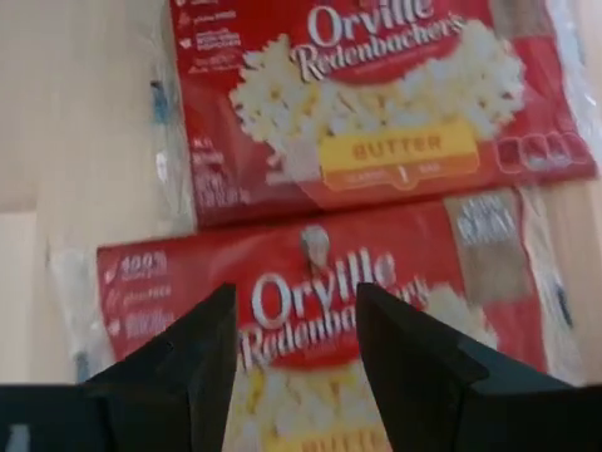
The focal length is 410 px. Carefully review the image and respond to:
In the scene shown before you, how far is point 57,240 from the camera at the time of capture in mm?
163

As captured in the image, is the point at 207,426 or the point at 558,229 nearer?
the point at 207,426

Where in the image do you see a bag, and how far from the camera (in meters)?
[329,308], 0.161 meters

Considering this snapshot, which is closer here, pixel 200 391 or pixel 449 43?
pixel 200 391

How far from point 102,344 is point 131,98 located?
10.6 centimetres

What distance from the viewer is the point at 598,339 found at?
0.635ft

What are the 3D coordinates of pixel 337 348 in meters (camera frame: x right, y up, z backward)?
(0.014, -0.048, -0.160)

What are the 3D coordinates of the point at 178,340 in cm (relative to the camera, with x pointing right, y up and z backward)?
(-2.1, -2.0, -6.9)

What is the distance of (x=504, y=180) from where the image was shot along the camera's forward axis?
185 millimetres

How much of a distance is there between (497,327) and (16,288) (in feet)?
0.66

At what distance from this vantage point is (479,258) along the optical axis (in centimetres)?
17.8

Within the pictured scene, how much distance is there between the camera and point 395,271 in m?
0.17

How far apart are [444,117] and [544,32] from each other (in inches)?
2.67

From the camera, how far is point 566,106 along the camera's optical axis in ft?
0.64

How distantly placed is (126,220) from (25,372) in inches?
2.89

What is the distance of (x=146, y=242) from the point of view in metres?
0.15

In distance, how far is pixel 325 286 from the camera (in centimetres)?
16.2

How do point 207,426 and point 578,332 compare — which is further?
point 578,332
